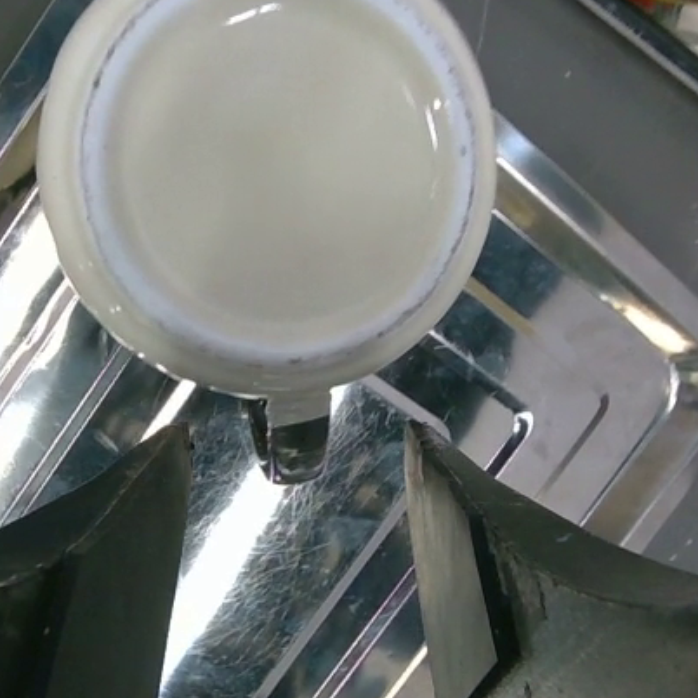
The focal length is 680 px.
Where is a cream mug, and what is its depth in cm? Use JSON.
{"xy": [268, 144], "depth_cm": 11.5}
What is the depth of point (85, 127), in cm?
11.1
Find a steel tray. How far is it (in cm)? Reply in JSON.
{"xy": [594, 335], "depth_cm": 23.3}
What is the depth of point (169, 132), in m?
0.112
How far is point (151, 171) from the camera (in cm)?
11.3
